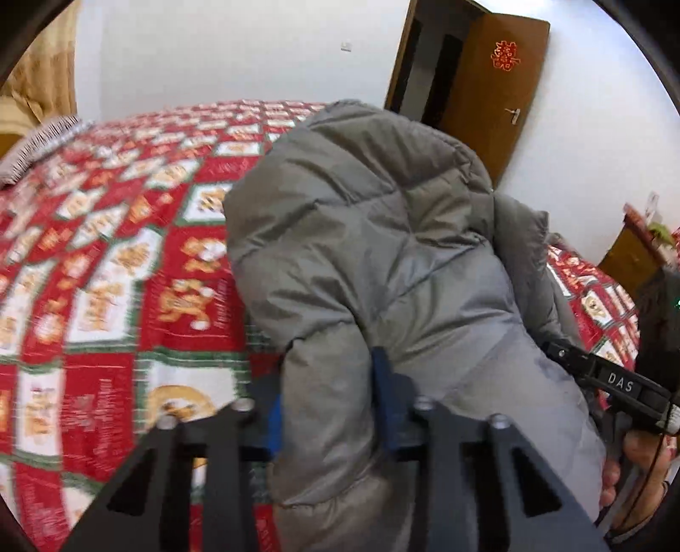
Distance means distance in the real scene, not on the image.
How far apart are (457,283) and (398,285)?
0.04 meters

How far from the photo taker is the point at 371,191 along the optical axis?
14.1 cm

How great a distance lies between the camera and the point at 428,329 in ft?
0.42

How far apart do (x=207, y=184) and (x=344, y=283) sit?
316mm

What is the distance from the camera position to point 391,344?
0.13 meters

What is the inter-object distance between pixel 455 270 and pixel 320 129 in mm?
119

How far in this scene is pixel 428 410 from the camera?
0.240ft

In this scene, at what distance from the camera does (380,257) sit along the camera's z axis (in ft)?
0.44

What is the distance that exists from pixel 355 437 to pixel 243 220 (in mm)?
117

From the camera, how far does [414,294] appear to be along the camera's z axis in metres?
0.14

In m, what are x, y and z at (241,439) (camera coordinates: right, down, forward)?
(-0.027, 0.045, 0.064)

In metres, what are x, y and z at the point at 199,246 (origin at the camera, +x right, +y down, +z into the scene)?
(-0.138, -0.044, 0.244)

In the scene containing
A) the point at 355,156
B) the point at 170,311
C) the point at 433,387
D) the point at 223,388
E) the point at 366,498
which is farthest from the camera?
the point at 170,311

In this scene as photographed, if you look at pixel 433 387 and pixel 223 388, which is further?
pixel 223 388

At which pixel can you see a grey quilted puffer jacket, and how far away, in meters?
(375, 237), 0.136 meters

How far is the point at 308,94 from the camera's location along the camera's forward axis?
1628 mm

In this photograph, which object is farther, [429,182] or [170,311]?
[170,311]

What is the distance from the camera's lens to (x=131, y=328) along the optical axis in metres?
0.17

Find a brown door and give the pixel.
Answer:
[497,85]
